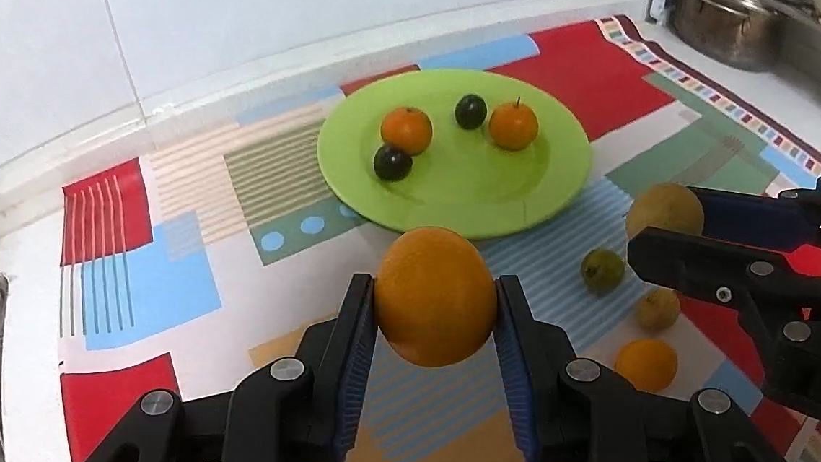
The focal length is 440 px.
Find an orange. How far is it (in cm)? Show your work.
Position in the image: (436, 297)
Opposite edges: (429, 227), (441, 367)
Apparent size = √((441 − 429)² + (367 − 227)²) = 141 px
Physical size ≈ 3.6 cm
Distance = focal length × physical size ÷ apparent size = 440 × 3.6 ÷ 141 = 11.2 cm
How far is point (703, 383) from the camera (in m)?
0.207
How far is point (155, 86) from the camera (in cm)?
33.2
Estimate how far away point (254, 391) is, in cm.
7.0
